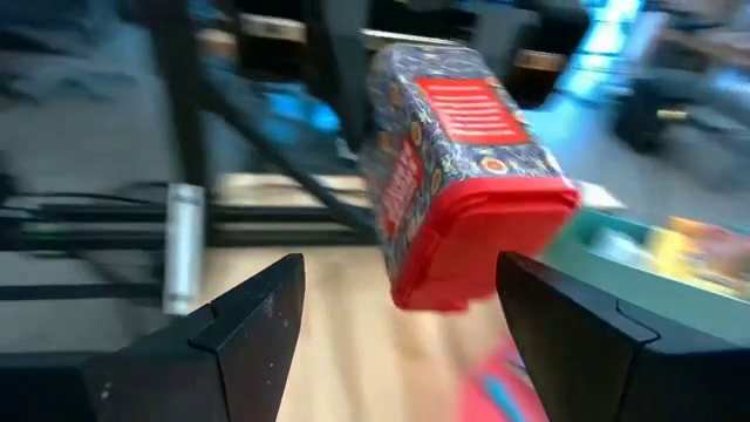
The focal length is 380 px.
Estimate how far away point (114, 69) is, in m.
2.938
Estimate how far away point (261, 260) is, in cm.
52.7
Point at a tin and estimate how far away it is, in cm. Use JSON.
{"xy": [456, 176], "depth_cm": 9.6}
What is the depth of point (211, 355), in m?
0.057
